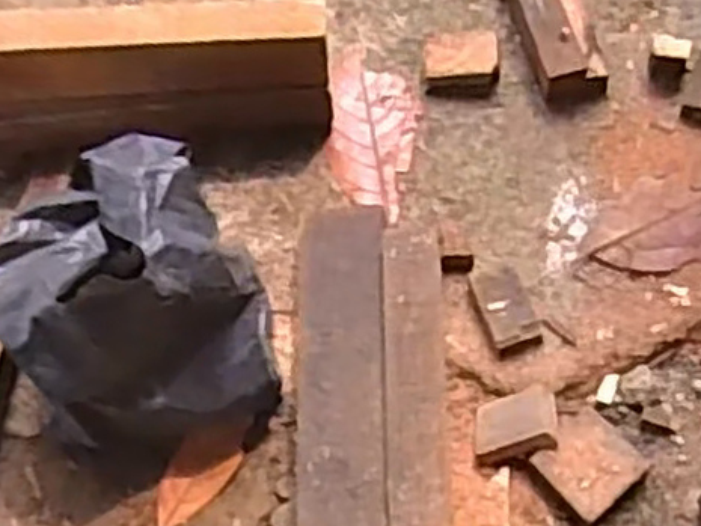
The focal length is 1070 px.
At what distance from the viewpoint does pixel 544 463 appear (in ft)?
2.382

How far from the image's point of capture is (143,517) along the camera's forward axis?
2.478 feet

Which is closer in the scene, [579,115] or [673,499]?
[673,499]

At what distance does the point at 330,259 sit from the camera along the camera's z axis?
2.546 ft

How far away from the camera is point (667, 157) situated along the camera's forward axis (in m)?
0.815

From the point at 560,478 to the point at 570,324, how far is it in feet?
0.378

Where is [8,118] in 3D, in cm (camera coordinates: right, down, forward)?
(-24.7, -10.5, 80.7)

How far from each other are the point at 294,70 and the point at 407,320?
0.716ft

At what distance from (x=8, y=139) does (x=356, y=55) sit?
0.279m

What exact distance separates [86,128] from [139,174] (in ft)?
0.536

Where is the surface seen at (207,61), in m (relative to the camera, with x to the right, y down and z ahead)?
(-0.103, -0.149, 0.802)

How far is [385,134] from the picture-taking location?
2.797ft

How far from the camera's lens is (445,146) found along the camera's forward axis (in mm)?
844

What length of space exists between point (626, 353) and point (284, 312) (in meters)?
0.254

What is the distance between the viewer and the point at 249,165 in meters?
0.857

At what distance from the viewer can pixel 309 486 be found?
708 millimetres

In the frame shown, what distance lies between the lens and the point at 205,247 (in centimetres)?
67.1

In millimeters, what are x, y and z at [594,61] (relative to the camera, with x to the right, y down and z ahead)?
(194, -159, 832)

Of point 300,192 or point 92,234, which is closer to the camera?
point 92,234

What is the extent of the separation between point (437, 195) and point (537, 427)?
0.204 m
